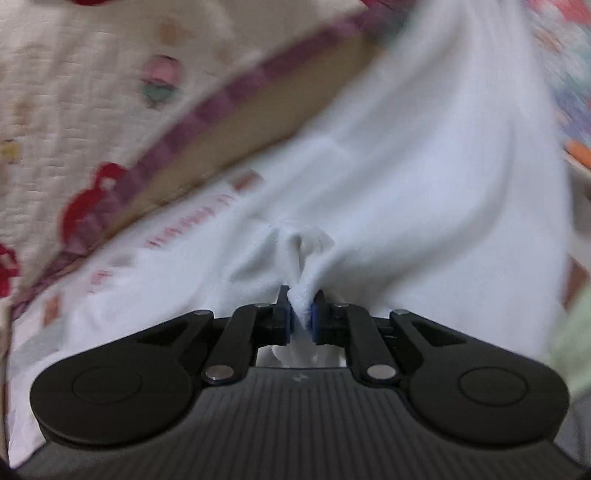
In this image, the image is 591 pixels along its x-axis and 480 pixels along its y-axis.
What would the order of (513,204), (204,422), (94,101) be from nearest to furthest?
(204,422), (513,204), (94,101)

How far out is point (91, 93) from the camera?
279mm

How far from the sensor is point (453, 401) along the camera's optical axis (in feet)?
0.150

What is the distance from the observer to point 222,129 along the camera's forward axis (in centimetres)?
41.3

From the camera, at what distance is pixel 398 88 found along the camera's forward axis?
0.444m

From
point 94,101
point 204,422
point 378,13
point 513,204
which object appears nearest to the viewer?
point 204,422

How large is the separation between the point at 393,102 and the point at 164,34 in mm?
390

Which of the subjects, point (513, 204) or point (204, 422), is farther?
point (513, 204)

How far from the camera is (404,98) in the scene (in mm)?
428

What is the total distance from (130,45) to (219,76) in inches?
5.92

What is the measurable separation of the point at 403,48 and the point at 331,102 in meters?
0.185

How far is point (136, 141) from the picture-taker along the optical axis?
35.7 cm

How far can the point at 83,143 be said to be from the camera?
31.3 centimetres

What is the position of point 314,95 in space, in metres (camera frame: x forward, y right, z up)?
(0.446, 0.028, 0.240)

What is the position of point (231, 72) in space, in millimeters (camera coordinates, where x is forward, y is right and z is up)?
(355, -102, 238)

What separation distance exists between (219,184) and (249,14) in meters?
0.269

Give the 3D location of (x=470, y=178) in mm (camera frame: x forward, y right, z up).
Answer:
(267, 195, 60)

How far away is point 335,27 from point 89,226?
53.8 centimetres

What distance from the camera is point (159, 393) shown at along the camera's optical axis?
0.049 m

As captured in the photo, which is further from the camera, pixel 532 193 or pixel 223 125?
pixel 223 125

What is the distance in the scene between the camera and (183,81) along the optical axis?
33.8 cm

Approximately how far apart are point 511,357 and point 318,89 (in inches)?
18.99
